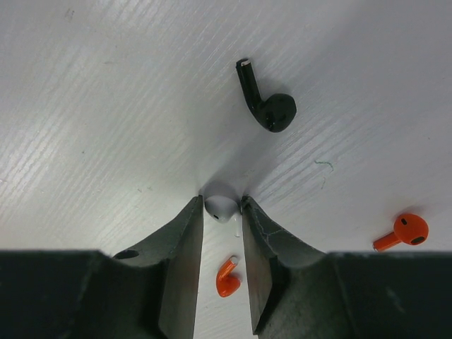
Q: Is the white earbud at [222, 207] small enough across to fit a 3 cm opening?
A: Yes
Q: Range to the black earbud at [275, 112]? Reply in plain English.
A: Estimated at 11.1 cm.
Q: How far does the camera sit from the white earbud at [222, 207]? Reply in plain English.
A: Approximately 14.5 cm.
